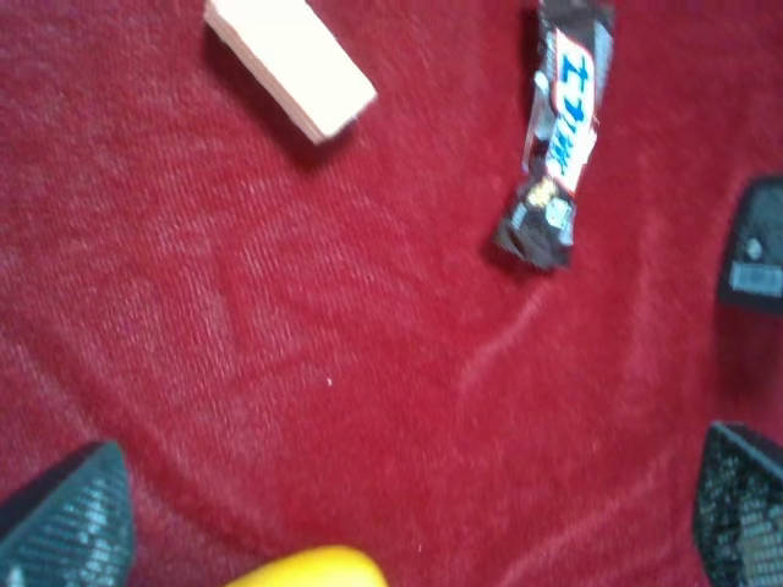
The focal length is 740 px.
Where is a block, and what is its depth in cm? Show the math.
Pixel: (278, 37)
Edges: (258, 79), (322, 24)
Size in pixels = sqrt((322 - 258)^2 + (79 - 24)^2) = 84 px
Physical size ≈ 3.3 cm
Depth = focal length * physical size / size in pixels = 740 * 3.3 / 84 = 29.1 cm
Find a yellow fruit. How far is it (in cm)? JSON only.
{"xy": [327, 565], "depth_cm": 29.6}
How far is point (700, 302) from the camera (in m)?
0.369
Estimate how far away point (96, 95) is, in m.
0.295
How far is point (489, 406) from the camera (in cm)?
34.9
